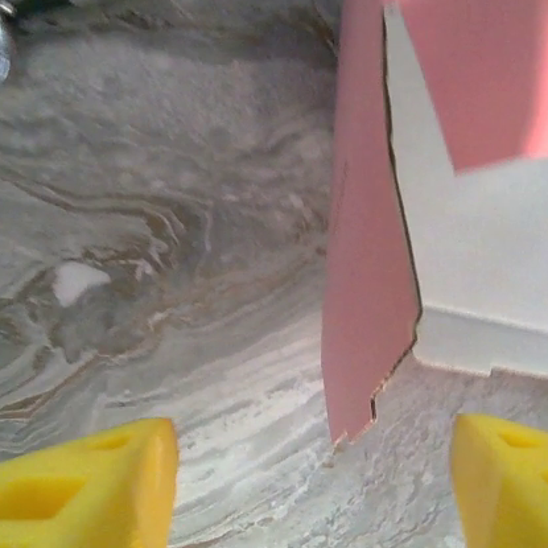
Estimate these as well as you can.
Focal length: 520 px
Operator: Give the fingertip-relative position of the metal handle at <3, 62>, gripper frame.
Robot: 14.3cm to the left, 4.8cm up, 18.2cm forward
